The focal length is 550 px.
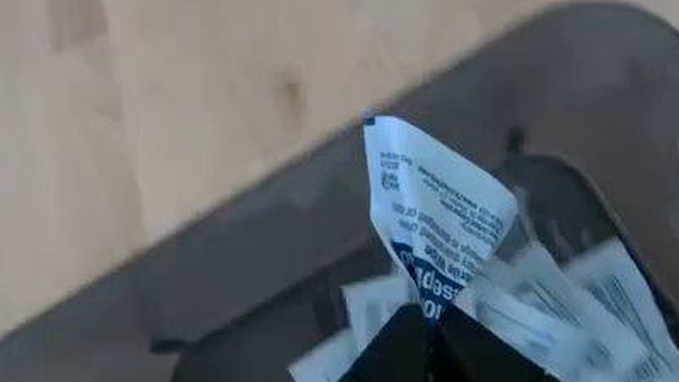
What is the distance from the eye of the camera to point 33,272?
237 millimetres

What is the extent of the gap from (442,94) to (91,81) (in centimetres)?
15.2

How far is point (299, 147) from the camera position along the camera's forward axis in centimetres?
22.0

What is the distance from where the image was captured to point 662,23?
196 mm

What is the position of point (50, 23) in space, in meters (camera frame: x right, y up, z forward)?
(-0.130, 0.075, 0.261)

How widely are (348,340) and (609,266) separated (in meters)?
0.094

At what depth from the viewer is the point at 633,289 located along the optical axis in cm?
17.1

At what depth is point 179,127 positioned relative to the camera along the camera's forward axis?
0.235m

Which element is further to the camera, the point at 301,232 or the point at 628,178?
the point at 301,232

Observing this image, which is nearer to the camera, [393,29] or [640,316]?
[640,316]

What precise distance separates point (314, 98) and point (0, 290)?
156mm

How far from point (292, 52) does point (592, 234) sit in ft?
0.443

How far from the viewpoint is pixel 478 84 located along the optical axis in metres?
0.208

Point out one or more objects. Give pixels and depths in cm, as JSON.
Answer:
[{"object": "dark grey bin", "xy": [162, 347], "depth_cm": 21.7}]

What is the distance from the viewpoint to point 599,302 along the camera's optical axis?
17.1 cm

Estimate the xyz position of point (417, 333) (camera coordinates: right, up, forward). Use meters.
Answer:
(0.013, -0.023, 0.087)

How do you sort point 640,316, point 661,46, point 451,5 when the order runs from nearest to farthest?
1. point 640,316
2. point 661,46
3. point 451,5

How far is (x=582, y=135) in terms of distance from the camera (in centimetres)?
19.5
